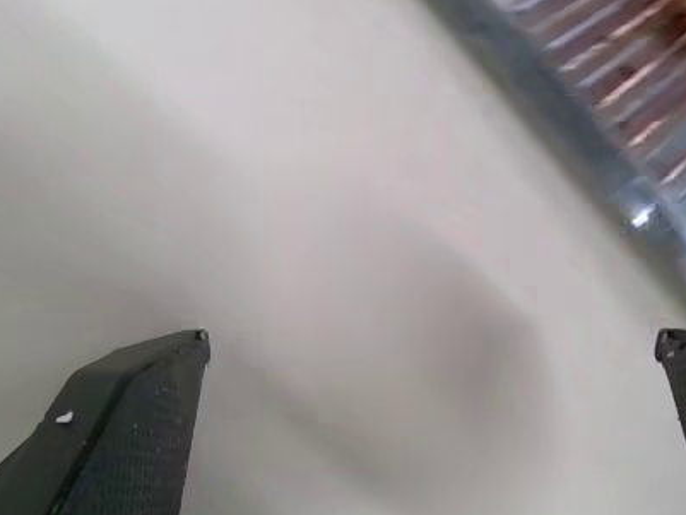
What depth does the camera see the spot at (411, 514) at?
~4.4 inches
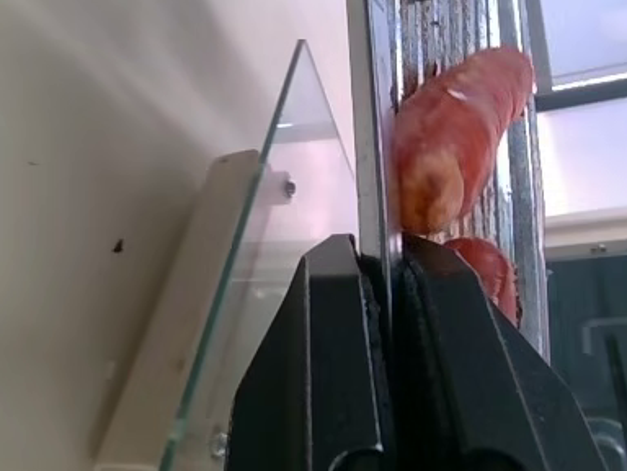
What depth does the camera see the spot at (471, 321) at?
~2.7 inches
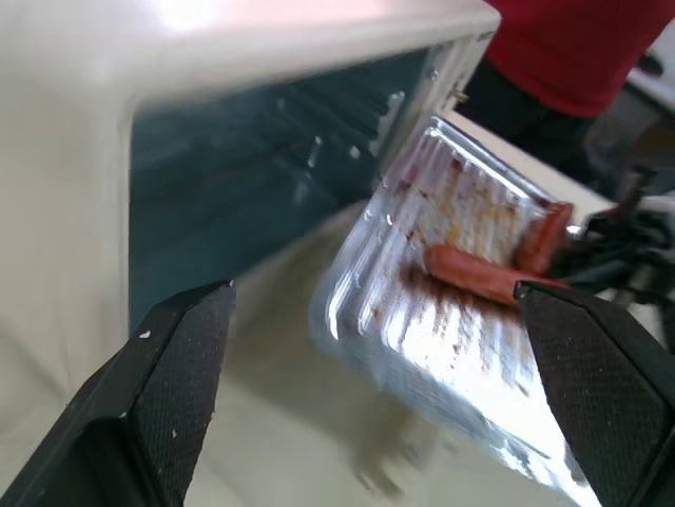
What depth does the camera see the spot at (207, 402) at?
~3.2 inches
